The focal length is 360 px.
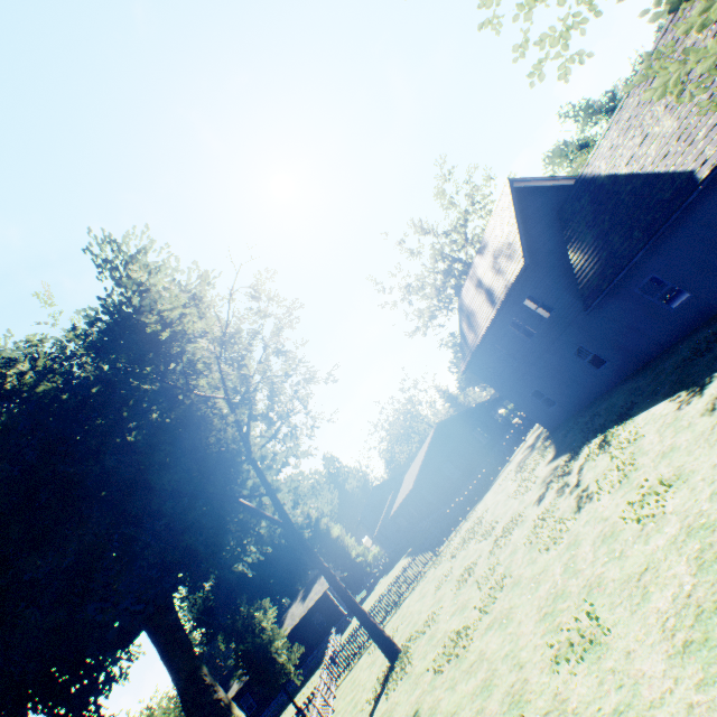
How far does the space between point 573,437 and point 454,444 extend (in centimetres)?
1873

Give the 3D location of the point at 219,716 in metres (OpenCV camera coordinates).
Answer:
(-8.88, 22.79, 22.83)

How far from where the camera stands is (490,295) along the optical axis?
21969 millimetres

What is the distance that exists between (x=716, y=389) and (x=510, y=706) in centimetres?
879

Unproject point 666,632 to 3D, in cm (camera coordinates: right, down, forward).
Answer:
(441, 393, 514)

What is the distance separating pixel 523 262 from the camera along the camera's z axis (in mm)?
17422

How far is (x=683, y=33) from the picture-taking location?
1.96 meters

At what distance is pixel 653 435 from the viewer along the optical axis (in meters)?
10.2

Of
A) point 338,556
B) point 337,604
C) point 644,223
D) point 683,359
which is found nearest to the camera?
point 683,359

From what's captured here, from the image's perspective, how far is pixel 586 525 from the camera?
9.61m

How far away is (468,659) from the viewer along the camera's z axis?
9.72 metres

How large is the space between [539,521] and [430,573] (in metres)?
12.9

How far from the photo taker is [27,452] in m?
15.5

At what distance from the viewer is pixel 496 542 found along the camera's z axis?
15383 millimetres

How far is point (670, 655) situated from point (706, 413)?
20.5 feet

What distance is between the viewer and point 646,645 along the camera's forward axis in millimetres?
5246

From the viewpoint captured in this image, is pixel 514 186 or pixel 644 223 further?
pixel 514 186

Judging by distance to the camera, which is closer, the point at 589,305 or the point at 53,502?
the point at 53,502

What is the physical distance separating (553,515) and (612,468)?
8.23 ft

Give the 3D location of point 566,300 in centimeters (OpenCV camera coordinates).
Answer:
(1003, -278, 1730)

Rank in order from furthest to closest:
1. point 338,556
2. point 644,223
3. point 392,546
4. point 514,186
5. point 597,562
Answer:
1. point 392,546
2. point 338,556
3. point 514,186
4. point 644,223
5. point 597,562

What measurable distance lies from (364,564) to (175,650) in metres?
32.7

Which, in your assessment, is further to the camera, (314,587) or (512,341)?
(314,587)
